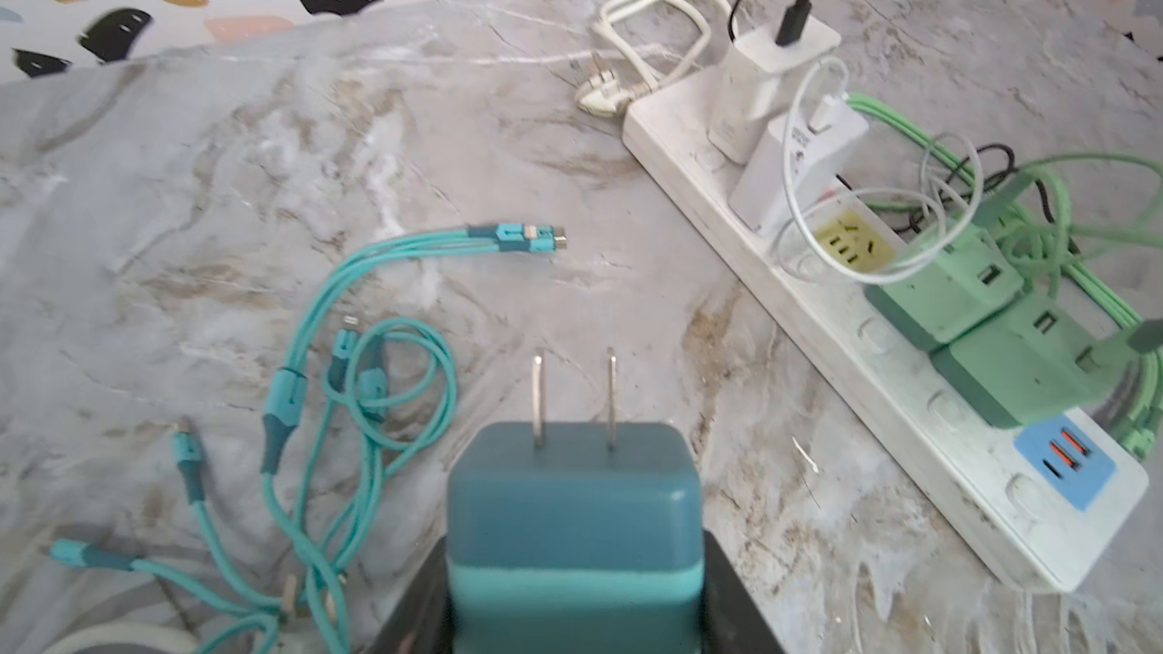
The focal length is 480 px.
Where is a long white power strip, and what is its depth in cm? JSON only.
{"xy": [1038, 538], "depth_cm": 19.8}
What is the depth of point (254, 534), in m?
0.20
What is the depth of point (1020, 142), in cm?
35.3
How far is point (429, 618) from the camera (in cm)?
7.2
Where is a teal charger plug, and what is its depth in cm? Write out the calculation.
Pixel: (572, 502)
Endpoints: (447, 523), (702, 523)
Size in the image = 702 - 447 = 255 px
True size ~ 3.9 cm
Depth = focal length * true size / size in the image = 480 * 3.9 / 255 = 7.3 cm
